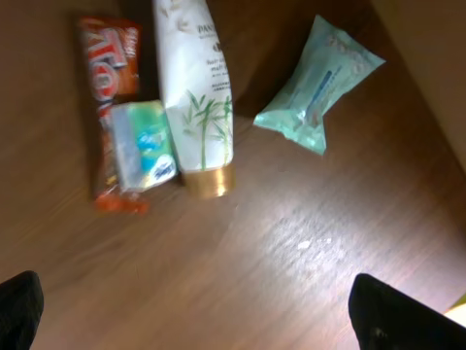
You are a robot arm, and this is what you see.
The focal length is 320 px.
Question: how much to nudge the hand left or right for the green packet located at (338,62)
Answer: 13.6cm right

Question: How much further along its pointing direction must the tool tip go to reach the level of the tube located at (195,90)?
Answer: 20.3cm

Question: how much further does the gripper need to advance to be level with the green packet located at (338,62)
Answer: 24.7cm

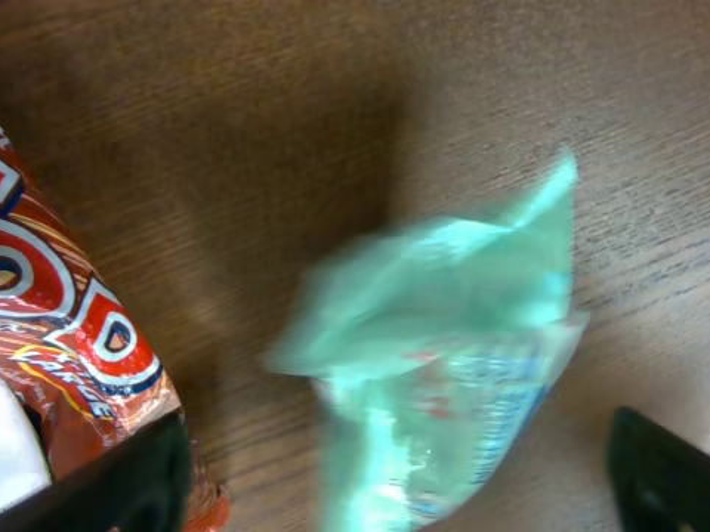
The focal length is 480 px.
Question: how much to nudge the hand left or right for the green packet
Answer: 1.1cm right

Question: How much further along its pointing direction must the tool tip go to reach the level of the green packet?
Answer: 7.1cm

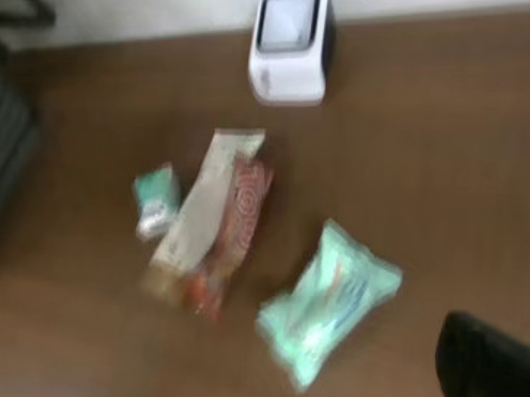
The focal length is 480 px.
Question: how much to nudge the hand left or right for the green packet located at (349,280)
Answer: 11.9cm right

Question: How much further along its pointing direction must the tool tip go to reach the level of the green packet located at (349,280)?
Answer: 24.7cm

